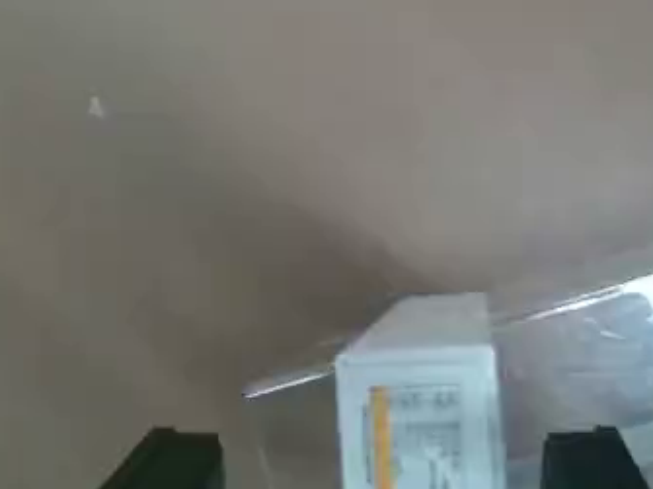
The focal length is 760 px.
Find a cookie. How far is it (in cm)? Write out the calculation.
Location: (418, 404)
Edge pixels: (344, 488), (504, 477)
Size in the image = sqrt((504 - 344)^2 + (488 - 477)^2) = 160 px
Actual size: about 3.6 cm
Depth = focal length * actual size / size in the image = 760 * 3.6 / 160 = 17.1 cm
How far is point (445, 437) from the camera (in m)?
0.17
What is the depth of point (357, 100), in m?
0.48
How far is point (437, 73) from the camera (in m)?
0.48
